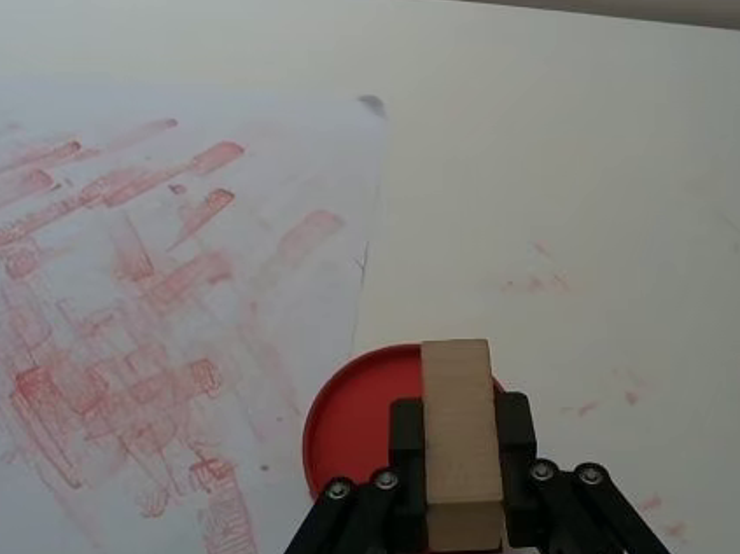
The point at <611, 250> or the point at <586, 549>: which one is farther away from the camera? The point at <611, 250>
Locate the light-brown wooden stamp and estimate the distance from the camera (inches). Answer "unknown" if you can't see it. <453, 397>, 6.5in
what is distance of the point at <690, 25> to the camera 13.1in
